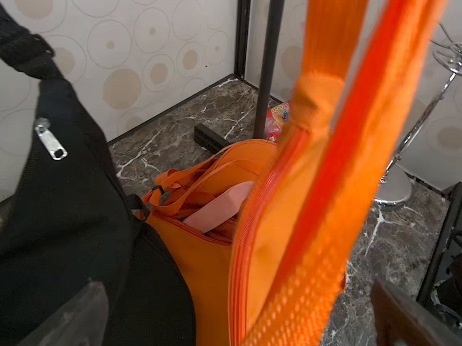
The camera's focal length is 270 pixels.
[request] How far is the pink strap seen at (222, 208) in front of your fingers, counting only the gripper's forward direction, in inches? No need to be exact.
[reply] approx. 12 inches
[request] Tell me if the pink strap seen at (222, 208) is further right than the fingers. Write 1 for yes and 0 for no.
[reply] 0
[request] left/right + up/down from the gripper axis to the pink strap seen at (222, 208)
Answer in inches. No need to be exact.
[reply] 1 inch to the left / 8 inches down
